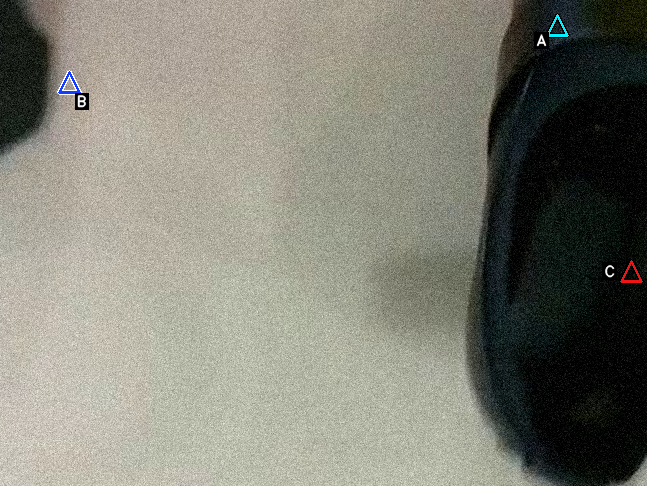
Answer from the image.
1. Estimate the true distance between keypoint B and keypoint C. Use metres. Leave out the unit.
0.250
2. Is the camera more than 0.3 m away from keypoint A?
no
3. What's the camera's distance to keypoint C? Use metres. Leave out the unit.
0.179
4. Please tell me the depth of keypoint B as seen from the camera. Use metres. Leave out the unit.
0.295
